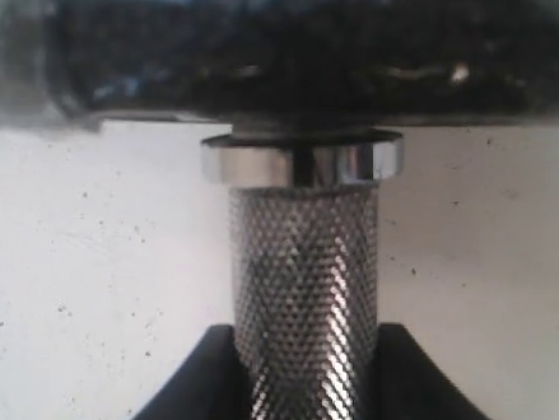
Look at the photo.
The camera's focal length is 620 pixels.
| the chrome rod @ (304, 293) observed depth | 9 cm |
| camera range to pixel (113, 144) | 16 cm |
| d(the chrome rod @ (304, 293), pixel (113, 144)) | 8 cm |
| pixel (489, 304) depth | 16 cm |
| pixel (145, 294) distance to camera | 16 cm |
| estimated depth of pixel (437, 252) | 15 cm |
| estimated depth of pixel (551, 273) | 15 cm |
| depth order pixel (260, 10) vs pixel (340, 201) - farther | Pixel (340, 201) |
